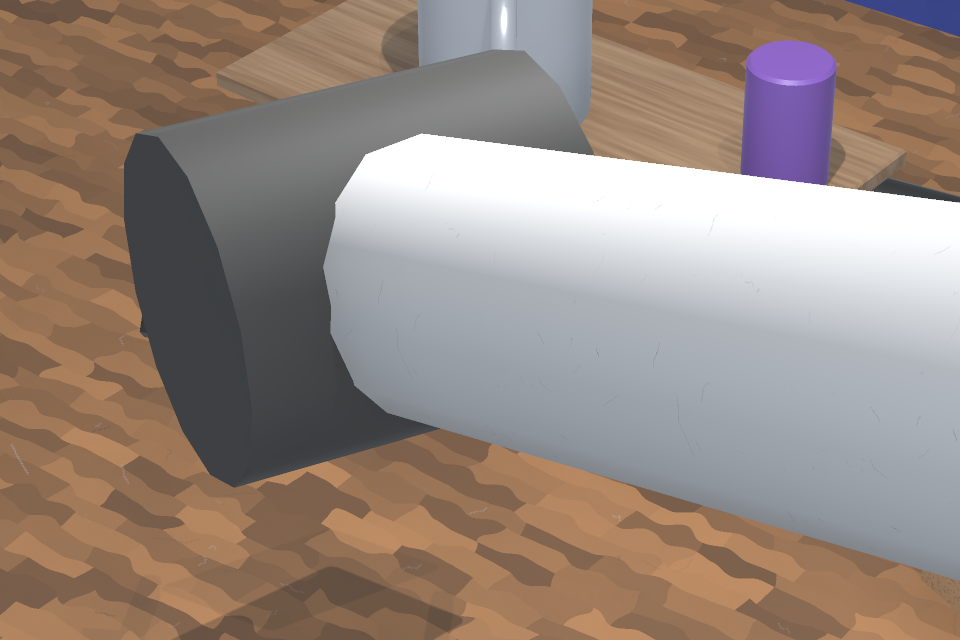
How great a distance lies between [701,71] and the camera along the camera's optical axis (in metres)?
1.333

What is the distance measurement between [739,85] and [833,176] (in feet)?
0.980

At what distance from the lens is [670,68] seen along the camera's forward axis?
109.9 cm

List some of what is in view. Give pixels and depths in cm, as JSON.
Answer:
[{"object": "cylinder", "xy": [788, 112], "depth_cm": 99.2}]

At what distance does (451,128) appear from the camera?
0.608 meters

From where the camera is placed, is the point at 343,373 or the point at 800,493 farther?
the point at 343,373

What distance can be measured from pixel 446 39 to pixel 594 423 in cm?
53.3

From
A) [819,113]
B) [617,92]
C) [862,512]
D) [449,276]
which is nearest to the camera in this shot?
[862,512]

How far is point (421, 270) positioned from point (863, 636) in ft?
1.544

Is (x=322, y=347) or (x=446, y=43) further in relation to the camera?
(x=446, y=43)

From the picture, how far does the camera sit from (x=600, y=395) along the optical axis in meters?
0.507

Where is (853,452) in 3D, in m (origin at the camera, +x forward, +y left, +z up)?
(0.448, -0.062, -0.022)

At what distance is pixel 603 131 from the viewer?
1.057 metres

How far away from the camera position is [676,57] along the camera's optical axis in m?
1.345

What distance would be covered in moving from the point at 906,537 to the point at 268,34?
3.126 feet

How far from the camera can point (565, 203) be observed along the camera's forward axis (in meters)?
0.531

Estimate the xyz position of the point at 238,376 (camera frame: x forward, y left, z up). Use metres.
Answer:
(0.591, 0.053, -0.012)

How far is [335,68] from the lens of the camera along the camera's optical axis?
3.611ft
